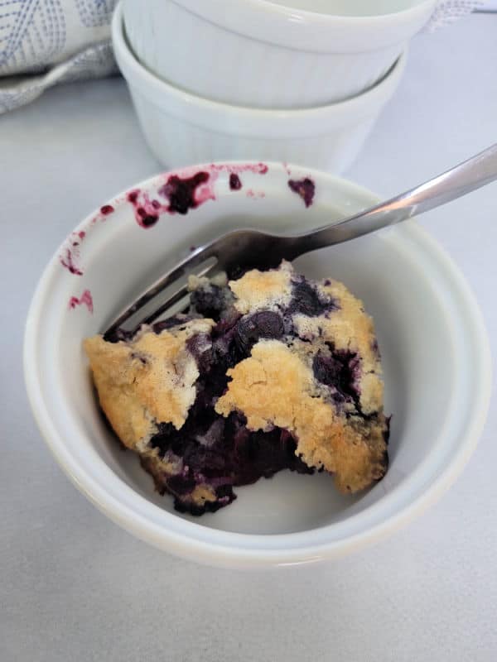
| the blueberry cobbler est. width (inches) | 2.5 |
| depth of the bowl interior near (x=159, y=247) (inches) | 8.0 |
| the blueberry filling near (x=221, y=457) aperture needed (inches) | 1.2 |
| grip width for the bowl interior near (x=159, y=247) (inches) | 3.5 |
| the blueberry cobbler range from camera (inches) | 6.9 |
